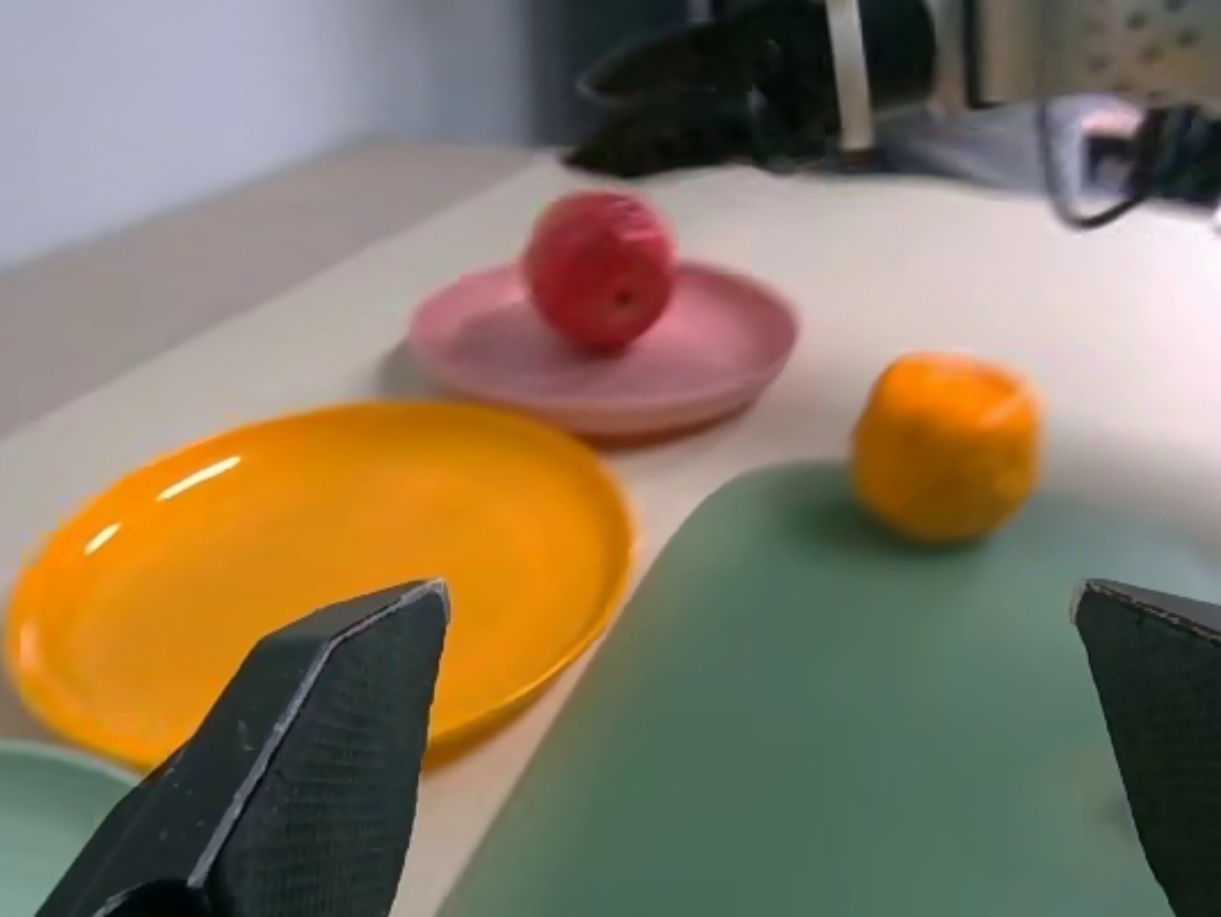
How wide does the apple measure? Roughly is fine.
The breadth of the apple is about 0.08 meters.
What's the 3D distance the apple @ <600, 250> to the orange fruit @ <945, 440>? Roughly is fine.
The vector from the apple @ <600, 250> to the orange fruit @ <945, 440> has a length of 0.20 meters.
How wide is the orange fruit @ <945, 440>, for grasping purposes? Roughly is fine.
To fit around the orange fruit @ <945, 440>, the fingers should spread 0.07 meters.
